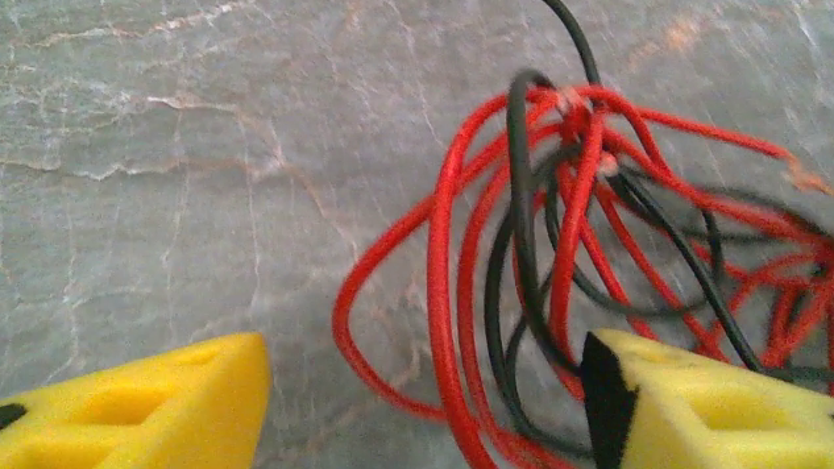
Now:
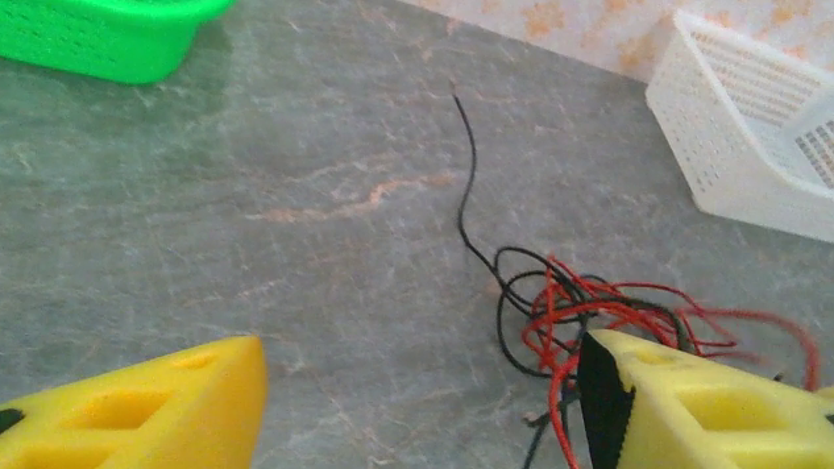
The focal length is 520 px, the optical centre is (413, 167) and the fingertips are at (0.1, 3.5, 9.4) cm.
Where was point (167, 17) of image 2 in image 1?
out of view
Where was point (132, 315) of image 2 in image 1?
out of view
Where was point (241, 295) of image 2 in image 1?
[162, 29]
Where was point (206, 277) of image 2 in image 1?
out of view
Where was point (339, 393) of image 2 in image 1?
[354, 219]
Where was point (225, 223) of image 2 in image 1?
out of view
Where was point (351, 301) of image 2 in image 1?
[389, 45]
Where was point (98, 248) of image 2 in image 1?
out of view
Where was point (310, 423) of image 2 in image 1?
[292, 275]
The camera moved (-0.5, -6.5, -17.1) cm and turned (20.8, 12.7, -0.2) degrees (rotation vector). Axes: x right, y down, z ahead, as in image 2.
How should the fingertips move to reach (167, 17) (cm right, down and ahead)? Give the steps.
Match in image 1: out of view, so can't triangulate
Depth ≈ 29.0 cm
Right of the camera ≈ -13.9 cm
Down from the camera ≈ -8.4 cm
From the fingertips = (right, down, depth) - fingertips = (-13.9, -8.4, 29.0) - (0.1, 3.5, 9.4) = (-14.0, -11.9, 19.6) cm
Would closing now pinch that exact spot? no
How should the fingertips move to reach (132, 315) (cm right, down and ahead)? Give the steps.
Match in image 1: out of view, so can't triangulate
Depth ≈ 27.9 cm
Right of the camera ≈ -15.3 cm
Down from the camera ≈ 8.0 cm
From the fingertips = (right, down, depth) - fingertips = (-15.3, 8.0, 27.9) - (0.1, 3.5, 9.4) = (-15.4, 4.5, 18.5) cm
Would closing now pinch that exact spot? no
